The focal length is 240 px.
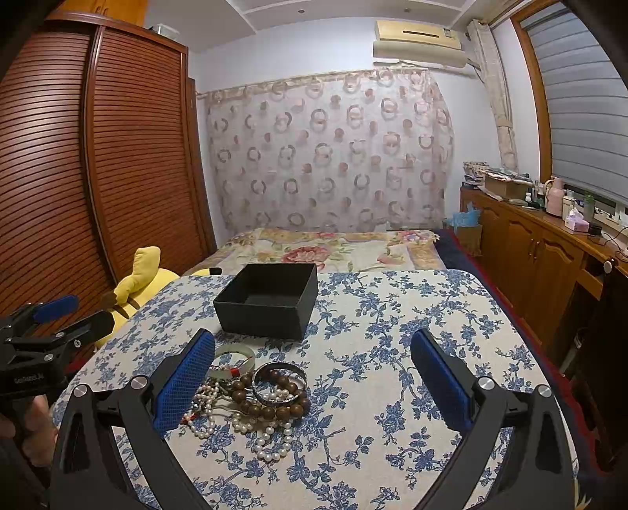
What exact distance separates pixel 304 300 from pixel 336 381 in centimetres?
11.9

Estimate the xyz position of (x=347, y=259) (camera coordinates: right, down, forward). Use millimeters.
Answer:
(177, -27, 1223)

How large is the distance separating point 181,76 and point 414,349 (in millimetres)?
1676

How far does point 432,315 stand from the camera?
1.078 ft

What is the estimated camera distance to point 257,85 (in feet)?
5.777

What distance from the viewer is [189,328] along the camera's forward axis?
357 millimetres

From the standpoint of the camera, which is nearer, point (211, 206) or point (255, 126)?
point (255, 126)

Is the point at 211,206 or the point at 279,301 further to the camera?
the point at 211,206

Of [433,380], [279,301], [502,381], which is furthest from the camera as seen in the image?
[279,301]

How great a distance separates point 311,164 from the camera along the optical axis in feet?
6.702

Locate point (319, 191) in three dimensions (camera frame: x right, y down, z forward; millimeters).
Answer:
(60, -666, 2137)

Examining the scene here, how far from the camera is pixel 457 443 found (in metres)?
0.148

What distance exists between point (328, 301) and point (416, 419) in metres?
0.244

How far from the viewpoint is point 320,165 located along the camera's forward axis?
2.037 meters

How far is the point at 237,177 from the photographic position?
216.2cm

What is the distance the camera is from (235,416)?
0.208 m

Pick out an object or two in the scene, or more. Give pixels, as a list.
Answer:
- metal bangle [280, 383]

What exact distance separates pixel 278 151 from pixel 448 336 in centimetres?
213.6
